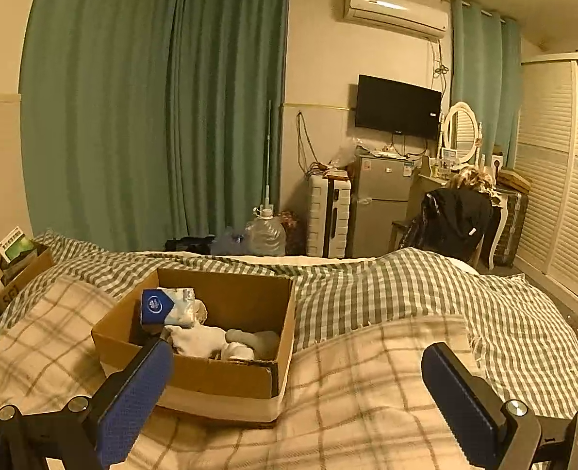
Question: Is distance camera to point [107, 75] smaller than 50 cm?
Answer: No.

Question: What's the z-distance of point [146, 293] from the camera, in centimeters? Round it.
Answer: Roughly 36 cm from the viewpoint.

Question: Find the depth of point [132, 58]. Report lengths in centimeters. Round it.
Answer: Maybe 139 cm.

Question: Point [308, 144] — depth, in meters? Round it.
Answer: 2.27 m from the camera.

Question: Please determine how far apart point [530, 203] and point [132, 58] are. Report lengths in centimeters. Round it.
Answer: Somewhere around 323 cm.

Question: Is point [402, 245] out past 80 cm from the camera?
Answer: Yes.

